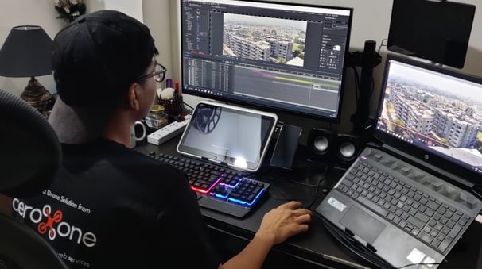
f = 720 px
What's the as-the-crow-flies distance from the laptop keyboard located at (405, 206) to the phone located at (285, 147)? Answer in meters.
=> approx 0.44 m
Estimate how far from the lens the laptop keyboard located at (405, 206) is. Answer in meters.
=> Its depth is about 1.79 m.
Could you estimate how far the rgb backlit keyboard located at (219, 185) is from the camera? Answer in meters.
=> 1.98 m.
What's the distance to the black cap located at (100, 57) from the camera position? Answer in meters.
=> The black cap located at (100, 57) sits about 1.53 m away.
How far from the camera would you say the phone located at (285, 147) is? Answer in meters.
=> The phone located at (285, 147) sits about 2.10 m away.
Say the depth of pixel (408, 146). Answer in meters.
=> About 1.91 m.
